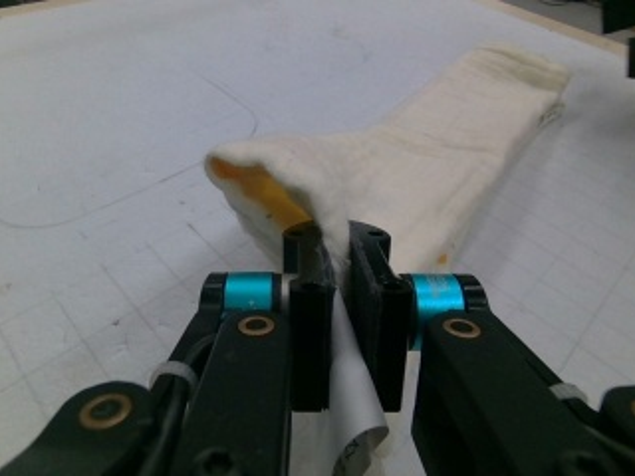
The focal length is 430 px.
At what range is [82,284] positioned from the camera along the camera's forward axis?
0.518 feet

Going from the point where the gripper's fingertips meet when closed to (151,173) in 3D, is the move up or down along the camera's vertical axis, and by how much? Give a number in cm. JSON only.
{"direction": "up", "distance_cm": 3.9}

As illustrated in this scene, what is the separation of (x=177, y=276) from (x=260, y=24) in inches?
10.28

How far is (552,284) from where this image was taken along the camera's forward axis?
0.192 m

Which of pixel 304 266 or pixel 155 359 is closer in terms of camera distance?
pixel 304 266

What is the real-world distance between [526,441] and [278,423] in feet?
0.102

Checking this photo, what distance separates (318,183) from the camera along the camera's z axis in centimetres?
12.8

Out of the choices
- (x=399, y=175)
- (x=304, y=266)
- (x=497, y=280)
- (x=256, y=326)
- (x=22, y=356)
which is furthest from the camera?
(x=399, y=175)

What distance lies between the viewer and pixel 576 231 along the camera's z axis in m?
0.219

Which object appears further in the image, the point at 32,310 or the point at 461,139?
the point at 461,139

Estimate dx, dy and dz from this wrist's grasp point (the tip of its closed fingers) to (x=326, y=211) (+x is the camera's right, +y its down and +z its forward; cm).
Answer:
(0.0, -1.5, 0.9)

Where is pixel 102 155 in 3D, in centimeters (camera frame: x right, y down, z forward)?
(-10.8, -4.2, 21.0)

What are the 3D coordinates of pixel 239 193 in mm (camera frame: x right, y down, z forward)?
(-28, -16, 152)

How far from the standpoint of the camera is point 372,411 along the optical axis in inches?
2.89

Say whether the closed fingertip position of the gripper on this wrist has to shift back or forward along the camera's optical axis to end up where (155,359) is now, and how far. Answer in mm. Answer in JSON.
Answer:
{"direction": "forward", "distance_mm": 28}

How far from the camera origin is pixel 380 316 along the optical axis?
0.268 ft

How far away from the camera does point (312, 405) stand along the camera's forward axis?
3.24 inches

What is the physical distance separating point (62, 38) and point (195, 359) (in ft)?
1.034

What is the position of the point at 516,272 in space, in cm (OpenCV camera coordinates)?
(8.7, 1.5, 19.4)

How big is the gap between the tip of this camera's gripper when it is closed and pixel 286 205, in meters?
0.038

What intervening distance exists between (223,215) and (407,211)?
0.083m

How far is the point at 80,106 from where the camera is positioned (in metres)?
0.237

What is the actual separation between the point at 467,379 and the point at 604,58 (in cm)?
43.4

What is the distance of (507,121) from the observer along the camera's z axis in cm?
25.9

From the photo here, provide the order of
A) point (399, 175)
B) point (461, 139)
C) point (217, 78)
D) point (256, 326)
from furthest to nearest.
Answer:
point (217, 78), point (461, 139), point (399, 175), point (256, 326)

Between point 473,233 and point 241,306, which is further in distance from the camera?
point 473,233

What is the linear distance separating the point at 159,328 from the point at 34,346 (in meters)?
0.041
